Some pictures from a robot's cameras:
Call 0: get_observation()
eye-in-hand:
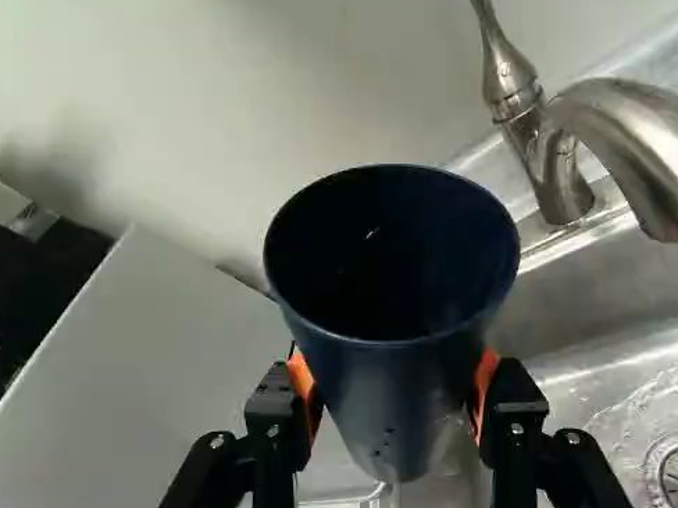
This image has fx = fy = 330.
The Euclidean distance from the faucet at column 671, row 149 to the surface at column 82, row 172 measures 25 inches.
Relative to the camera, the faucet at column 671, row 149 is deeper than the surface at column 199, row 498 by 1 inch.
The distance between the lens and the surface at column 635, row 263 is 13 inches.
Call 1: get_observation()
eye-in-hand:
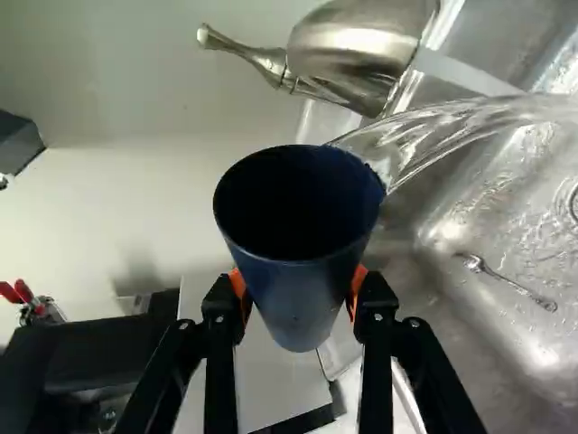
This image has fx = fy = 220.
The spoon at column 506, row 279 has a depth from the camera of 14 inches.
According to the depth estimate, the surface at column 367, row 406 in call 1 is 3 inches from the camera.
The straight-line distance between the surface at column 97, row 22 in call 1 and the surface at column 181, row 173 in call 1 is 9 inches.
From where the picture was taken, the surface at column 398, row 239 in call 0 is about 6 inches away.
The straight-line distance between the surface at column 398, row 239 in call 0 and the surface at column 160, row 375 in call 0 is 17 inches.
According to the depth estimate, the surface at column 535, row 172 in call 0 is 12 inches from the camera.
